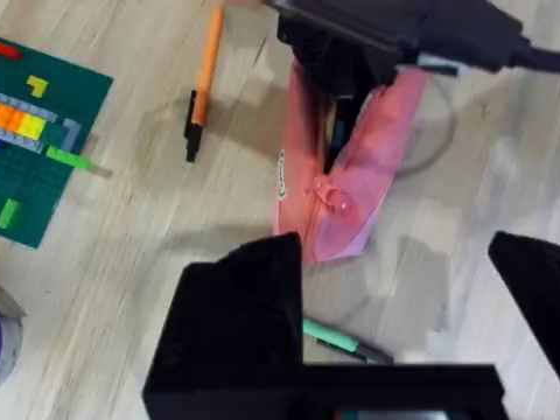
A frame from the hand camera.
[request] What is the distance between the green pen seen at [341, 342] and point [508, 187], measured point to point?
[reply] 203 millimeters
[request] How far is the green pen seen at [341, 342] from where the picture was taken?
[reply] 346 millimeters
[request] Point [95, 316] is how far from point [450, 217]?
[reply] 315 millimeters
[request] I'd like the distance from the camera to point [119, 334].
[reply] 357 millimeters
[request] Point [501, 77] is how far from the camera?
[reply] 387 millimeters
[request] How much distance separates the camera from point [95, 316]?
[reply] 359 millimeters
